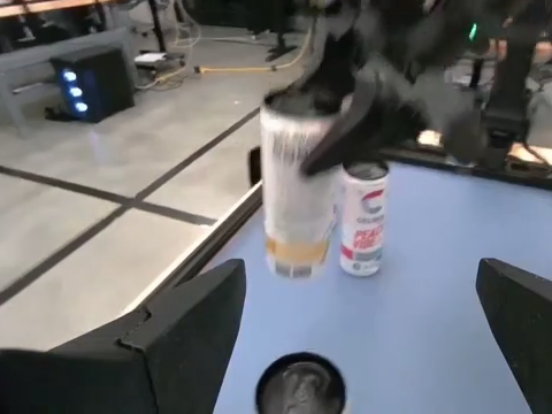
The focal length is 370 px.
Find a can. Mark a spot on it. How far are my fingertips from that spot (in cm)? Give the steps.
Where the fingertips would meet: at (362, 276), depth ≈ 11.0 cm
Can: at (366, 174), depth ≈ 46.1 cm
Forward = object depth - fingertip depth = 46.1 - 11.0 = 35.1 cm
Right of the fingertips ≈ 3.7 cm
Down from the fingertips ≈ -6.4 cm
Straight-line distance = √(forward² + right² + down²) = √(35.1² + 3.7² + (-6.4)²) = 35.9 cm
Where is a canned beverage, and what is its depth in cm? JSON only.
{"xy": [317, 397], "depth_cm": 24.9}
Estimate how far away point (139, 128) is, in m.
2.87
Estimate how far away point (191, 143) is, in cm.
262.1
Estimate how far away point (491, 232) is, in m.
0.65
